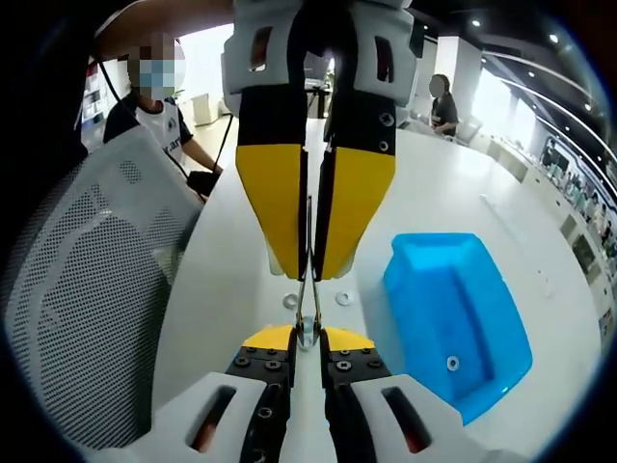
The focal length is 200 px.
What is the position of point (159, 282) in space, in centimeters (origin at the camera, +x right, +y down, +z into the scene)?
(-17.3, 5.3, 18.1)

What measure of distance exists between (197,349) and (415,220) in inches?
12.12

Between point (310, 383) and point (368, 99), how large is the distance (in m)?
0.174

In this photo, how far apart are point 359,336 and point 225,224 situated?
212 mm

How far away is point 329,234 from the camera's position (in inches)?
2.61

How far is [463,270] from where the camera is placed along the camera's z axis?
0.190 m

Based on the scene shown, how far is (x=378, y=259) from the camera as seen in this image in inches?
8.47

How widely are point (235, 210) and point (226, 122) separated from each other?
393.2 cm

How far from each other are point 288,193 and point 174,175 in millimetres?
249

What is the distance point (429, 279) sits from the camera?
19.3cm

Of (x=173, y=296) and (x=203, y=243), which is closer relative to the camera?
(x=173, y=296)

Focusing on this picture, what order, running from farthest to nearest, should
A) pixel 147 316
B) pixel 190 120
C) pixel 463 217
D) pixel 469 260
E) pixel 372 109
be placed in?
1. pixel 190 120
2. pixel 463 217
3. pixel 469 260
4. pixel 147 316
5. pixel 372 109

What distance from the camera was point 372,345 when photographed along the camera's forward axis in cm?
8.0

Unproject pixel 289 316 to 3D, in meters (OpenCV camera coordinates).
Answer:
(-0.019, 0.070, 0.166)

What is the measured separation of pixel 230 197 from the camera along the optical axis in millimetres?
284

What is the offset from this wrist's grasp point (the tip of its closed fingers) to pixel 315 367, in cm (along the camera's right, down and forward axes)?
(-0.1, 4.1, 0.9)

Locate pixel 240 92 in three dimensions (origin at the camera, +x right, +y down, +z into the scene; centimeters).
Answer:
(-2.4, -4.9, 5.4)

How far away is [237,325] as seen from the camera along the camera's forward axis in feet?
0.509

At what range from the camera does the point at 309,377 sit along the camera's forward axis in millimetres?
129

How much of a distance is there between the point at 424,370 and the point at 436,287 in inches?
4.12

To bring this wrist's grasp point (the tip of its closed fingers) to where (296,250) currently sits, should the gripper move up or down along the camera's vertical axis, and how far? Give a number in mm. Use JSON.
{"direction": "up", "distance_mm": 57}

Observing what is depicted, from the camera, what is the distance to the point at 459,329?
0.149 m

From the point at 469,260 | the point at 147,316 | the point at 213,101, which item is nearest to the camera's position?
the point at 147,316

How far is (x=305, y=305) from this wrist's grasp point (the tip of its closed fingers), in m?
0.050

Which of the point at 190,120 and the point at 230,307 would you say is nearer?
the point at 230,307

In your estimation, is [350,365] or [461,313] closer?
[350,365]

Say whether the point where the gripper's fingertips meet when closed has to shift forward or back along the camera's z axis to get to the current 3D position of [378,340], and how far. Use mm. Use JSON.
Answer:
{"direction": "forward", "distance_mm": 26}
